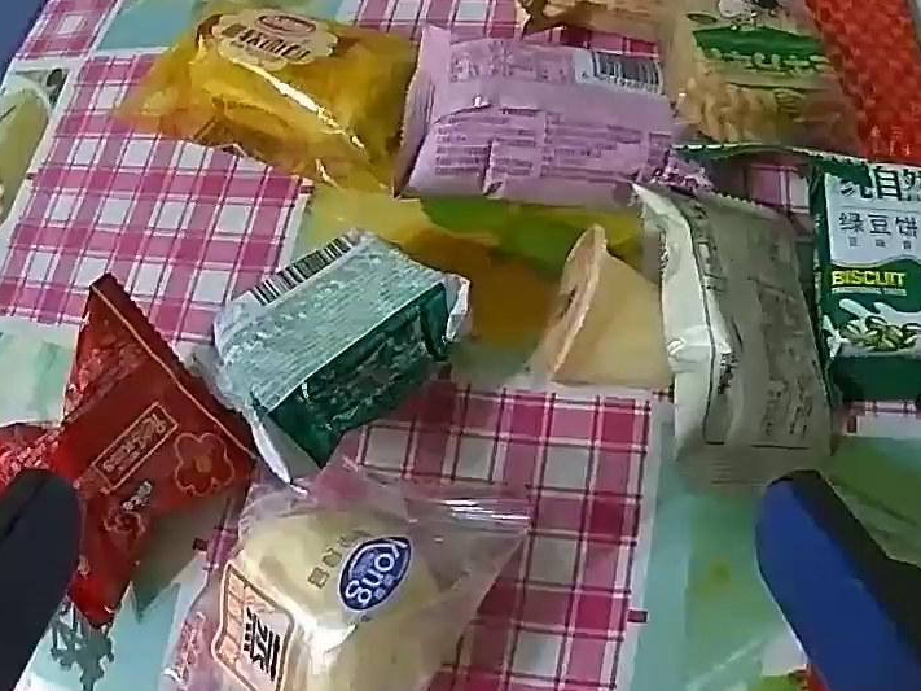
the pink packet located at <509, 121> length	0.08 m
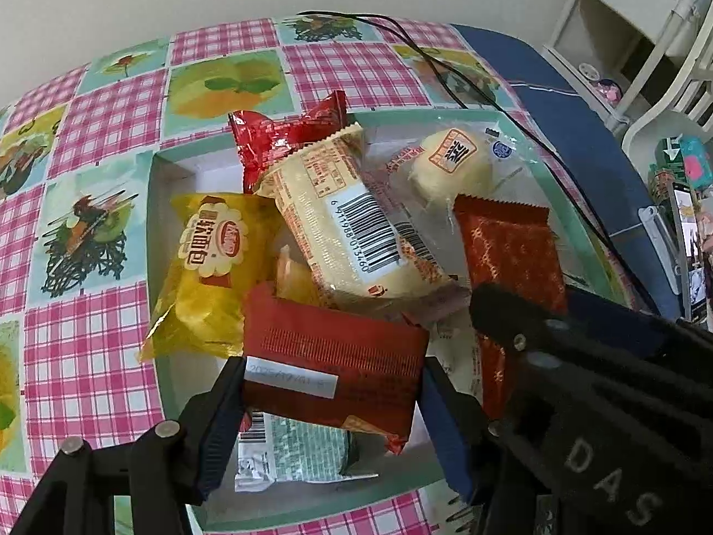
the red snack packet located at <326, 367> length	0.06 m
